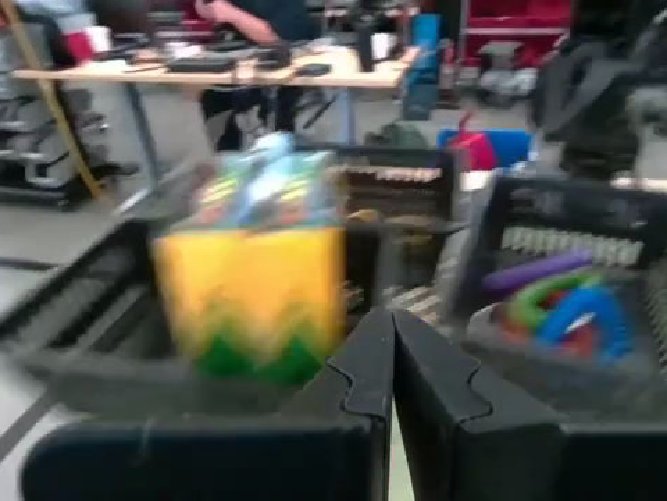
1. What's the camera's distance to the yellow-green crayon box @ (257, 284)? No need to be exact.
6 inches
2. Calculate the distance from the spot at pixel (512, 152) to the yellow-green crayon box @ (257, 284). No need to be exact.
91 inches
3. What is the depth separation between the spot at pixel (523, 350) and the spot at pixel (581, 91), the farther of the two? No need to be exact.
7 inches
